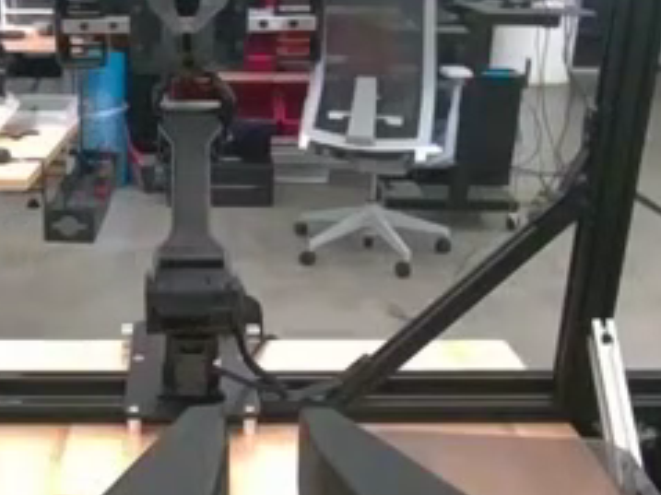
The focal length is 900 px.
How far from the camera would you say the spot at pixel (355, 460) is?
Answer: Roughly 0.090 m.
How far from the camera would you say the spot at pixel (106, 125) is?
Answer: Roughly 2.395 m.
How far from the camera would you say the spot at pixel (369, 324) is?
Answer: Roughly 3.025 m.
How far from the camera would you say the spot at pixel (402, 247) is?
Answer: Roughly 3.569 m.
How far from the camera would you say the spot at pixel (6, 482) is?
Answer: Roughly 0.699 m.
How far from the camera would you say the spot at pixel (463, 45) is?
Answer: Roughly 3.803 m.
